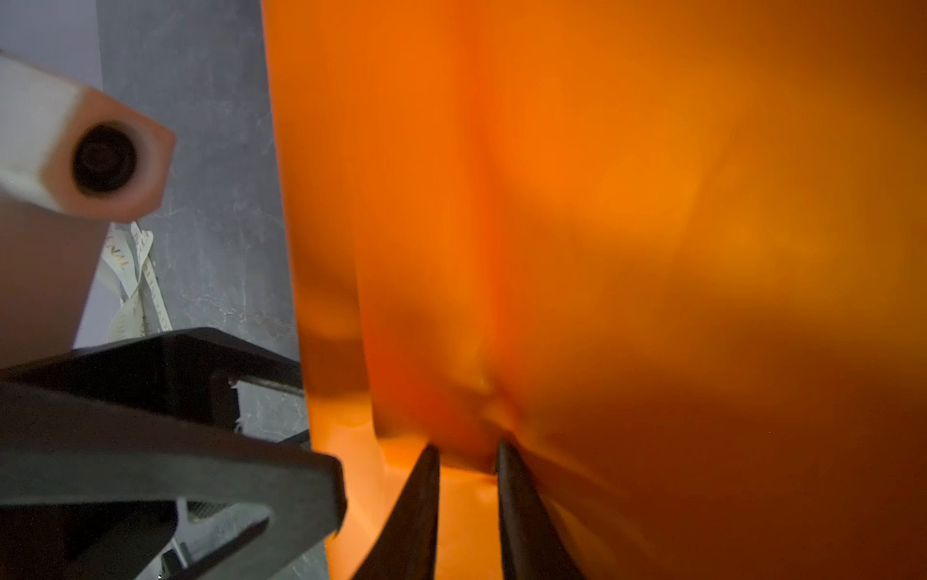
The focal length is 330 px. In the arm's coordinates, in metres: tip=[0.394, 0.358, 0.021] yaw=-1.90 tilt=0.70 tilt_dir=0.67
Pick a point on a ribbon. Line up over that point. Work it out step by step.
Ribbon: pixel (133, 281)
Where the gripper would land: (470, 460)
Gap right in the picture: about -0.448 m
Gap up in the picture: about 0.021 m
Picture right, in the arm's axes = (cos(yaw), sin(yaw)) = (cos(-1.90), sin(-1.90)) = (-0.323, -0.946)
Picture up, in the arm's axes = (-sin(yaw), cos(yaw)) = (0.946, -0.323)
Move = gap right * picture right + gap up * picture up = -0.448 * (-0.323, -0.946) + 0.021 * (0.946, -0.323) = (0.165, 0.417) m
Goal = tip + move = (0.394, 0.358) + (0.165, 0.417) = (0.559, 0.775) m
Distance to move = sqrt(0.165^2 + 0.417^2) = 0.448 m
Lined up to begin with (within 0.02 m)? 0.448 >= 0.02, so no
